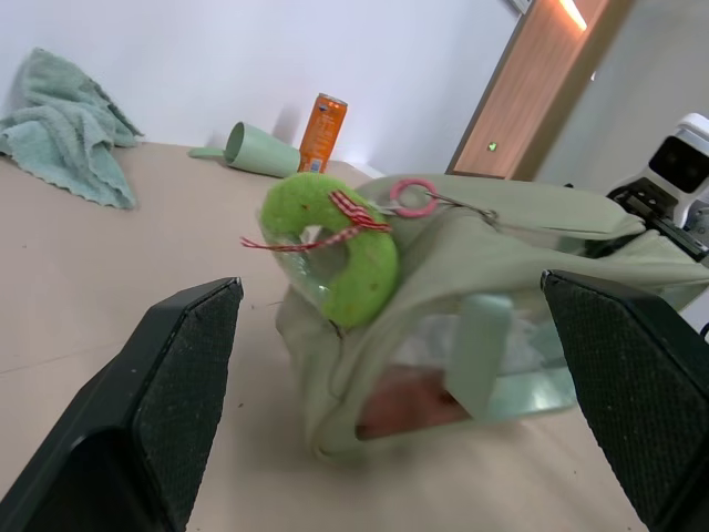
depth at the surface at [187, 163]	60 centimeters.
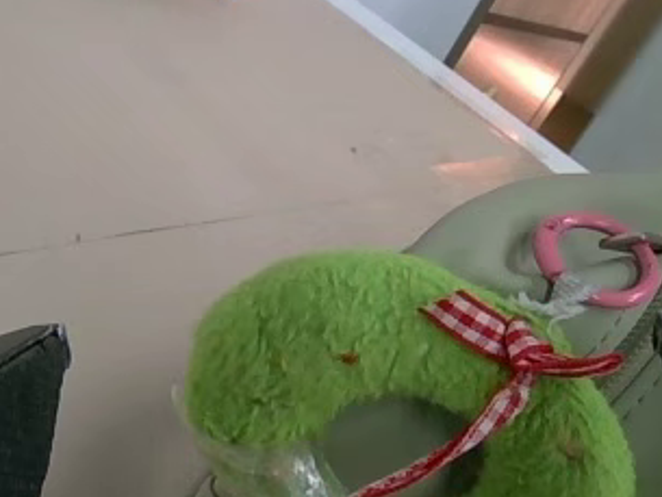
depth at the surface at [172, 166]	44 centimeters.
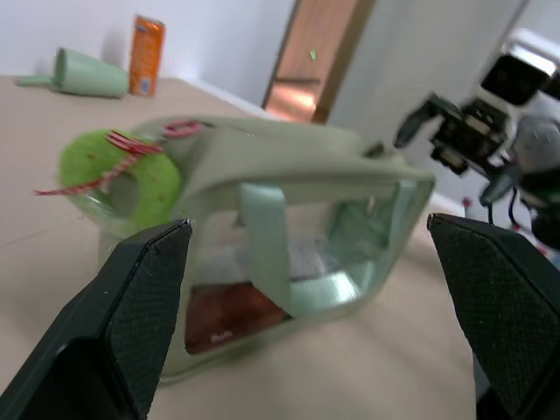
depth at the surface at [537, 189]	38 centimeters.
